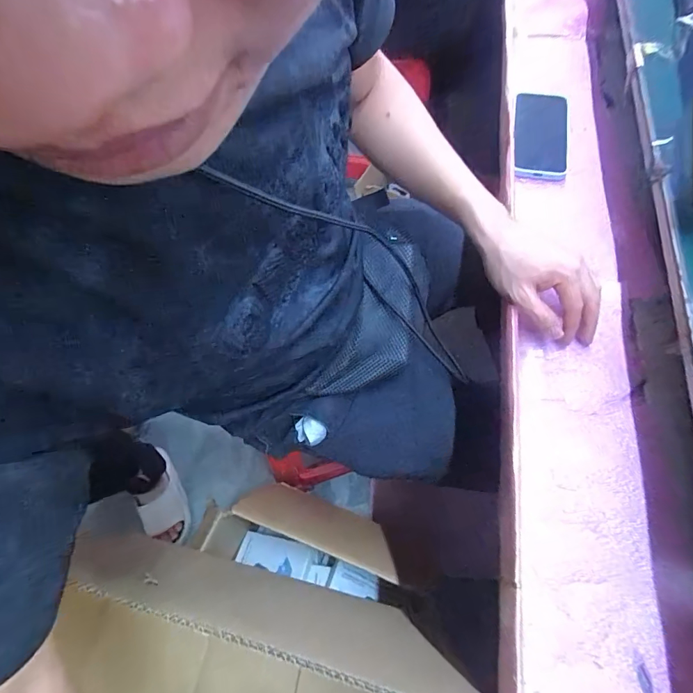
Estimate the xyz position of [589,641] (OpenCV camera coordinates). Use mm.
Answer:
(213, 258, 357)

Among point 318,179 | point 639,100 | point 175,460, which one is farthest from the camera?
point 175,460

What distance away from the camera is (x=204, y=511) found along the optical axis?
3.289 ft

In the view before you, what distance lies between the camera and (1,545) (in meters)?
0.189

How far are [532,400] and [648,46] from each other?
499mm

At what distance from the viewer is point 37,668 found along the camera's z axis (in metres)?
0.284

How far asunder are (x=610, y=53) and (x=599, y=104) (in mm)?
74

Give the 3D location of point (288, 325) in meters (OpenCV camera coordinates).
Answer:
(-0.050, -0.018, 0.353)

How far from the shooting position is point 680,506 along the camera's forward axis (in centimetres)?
38.3

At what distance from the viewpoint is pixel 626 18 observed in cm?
56.1

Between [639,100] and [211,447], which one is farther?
[211,447]

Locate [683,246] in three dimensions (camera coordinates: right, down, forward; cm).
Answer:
(32.4, -9.6, 39.2)

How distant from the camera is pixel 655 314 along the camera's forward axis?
446mm

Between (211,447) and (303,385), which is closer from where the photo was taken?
(303,385)

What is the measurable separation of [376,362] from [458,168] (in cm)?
24.3

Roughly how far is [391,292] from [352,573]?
0.578 m

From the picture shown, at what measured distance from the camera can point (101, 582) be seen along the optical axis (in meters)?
0.347

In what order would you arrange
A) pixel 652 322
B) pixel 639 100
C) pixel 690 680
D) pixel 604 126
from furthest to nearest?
1. pixel 604 126
2. pixel 639 100
3. pixel 652 322
4. pixel 690 680

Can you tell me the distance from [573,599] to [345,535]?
1.514ft

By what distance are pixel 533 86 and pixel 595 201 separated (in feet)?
0.927

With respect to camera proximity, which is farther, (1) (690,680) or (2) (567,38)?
(2) (567,38)

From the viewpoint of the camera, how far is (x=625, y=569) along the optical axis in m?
0.377

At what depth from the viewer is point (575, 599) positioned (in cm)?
37.0
